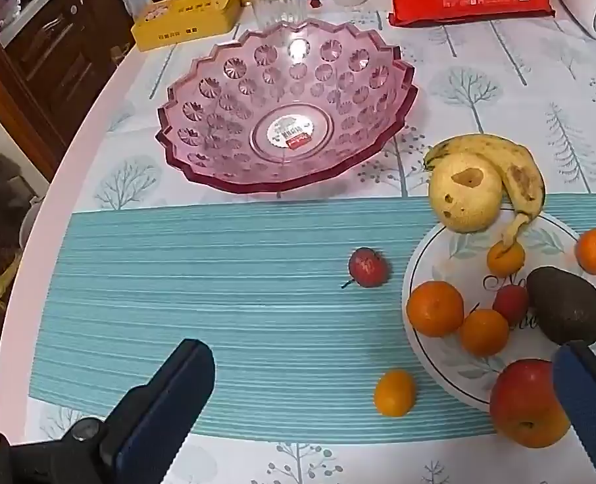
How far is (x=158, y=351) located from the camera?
0.354m

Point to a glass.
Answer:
(279, 1)

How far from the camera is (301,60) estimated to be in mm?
476

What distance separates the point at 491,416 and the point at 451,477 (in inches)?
2.33

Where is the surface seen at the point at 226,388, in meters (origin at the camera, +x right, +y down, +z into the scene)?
(-0.064, 0.123, 0.327)

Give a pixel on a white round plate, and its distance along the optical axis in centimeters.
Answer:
(447, 244), 35.5 centimeters

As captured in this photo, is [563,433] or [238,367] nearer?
[563,433]

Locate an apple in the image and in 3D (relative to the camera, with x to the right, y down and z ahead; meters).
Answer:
(526, 402), at (0.148, 0.111, 0.225)

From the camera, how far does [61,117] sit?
129.1cm

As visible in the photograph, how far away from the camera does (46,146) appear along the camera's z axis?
1.171 m

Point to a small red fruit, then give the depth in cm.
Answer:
[511, 302], 28.9 cm

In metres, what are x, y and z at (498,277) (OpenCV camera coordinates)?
(0.173, 0.032, 0.320)

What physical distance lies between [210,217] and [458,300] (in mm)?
257

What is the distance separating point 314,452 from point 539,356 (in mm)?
202

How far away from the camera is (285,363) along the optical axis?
1.080 feet

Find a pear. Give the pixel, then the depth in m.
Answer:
[464,192], 0.317 m

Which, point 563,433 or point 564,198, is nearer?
point 563,433

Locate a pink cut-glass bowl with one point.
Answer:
(197,93)

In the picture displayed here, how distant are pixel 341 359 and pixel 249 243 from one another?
144 mm

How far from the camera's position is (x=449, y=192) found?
0.323 metres

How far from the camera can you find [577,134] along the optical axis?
0.391m

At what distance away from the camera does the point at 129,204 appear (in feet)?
1.477

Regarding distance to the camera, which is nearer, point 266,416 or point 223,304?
point 266,416
